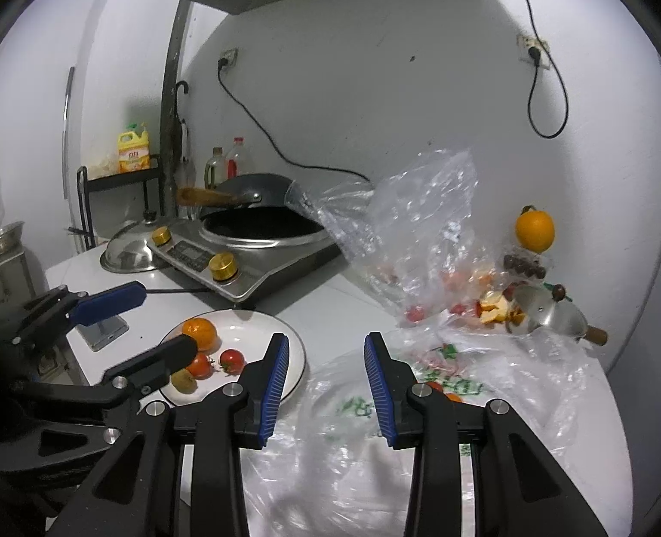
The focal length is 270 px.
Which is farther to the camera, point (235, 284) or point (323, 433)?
point (235, 284)

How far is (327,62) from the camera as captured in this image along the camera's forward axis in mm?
603

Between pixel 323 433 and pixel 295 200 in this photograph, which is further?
pixel 295 200

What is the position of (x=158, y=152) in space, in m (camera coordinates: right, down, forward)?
(-0.749, -0.511, 0.900)

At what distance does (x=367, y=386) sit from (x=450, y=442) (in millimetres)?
239

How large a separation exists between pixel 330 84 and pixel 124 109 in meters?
0.93

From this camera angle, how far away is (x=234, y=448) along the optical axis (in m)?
0.05

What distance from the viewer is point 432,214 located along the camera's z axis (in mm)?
377

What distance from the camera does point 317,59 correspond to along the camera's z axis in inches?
23.94

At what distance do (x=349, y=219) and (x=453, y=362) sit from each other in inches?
12.80

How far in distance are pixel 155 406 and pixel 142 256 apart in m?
0.61

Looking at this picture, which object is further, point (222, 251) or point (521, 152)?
point (521, 152)

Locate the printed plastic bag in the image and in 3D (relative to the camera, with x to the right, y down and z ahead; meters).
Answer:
(357, 447), at (0.026, 0.166, 0.204)

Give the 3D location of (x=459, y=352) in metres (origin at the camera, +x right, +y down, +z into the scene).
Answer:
(0.159, 0.103, 0.286)

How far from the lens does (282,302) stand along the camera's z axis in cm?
43.3

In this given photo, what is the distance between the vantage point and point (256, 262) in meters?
0.39

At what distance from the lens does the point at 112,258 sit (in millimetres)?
495

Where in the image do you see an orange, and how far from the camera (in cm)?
[200, 332], 27.8 cm

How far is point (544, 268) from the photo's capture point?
438mm
